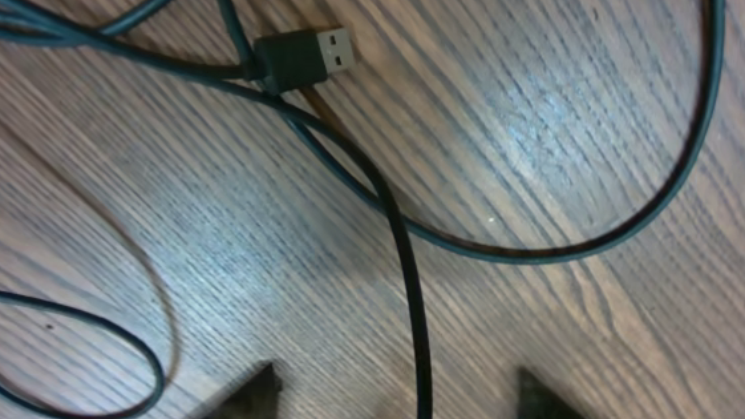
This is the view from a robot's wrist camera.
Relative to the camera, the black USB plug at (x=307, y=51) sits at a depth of 12.5 centimetres.
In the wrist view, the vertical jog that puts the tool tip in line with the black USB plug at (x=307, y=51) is 6.4 centimetres up.
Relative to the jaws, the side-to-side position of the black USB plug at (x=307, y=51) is 2.6 centimetres left.
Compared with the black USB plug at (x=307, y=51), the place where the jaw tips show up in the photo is lower.
